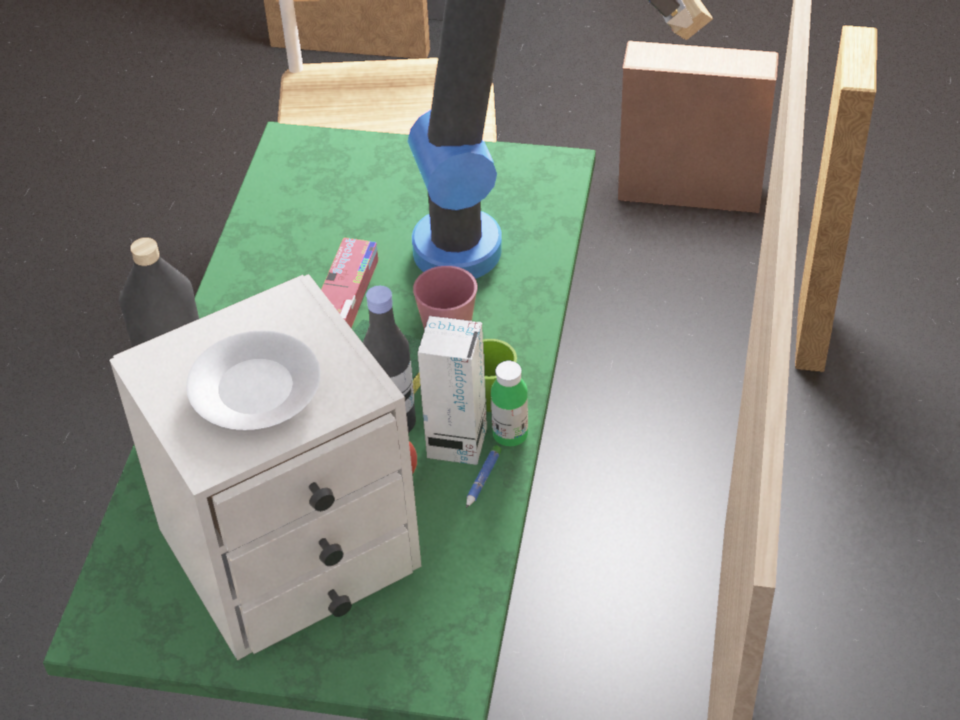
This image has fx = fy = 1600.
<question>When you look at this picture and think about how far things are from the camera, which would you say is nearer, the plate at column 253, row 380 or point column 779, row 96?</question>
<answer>The plate at column 253, row 380</answer>
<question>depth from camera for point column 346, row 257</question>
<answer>2.24 meters</answer>
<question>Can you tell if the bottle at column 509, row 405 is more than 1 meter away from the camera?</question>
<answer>Yes</answer>
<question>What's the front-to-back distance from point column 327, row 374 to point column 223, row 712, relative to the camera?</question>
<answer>1.12 meters</answer>
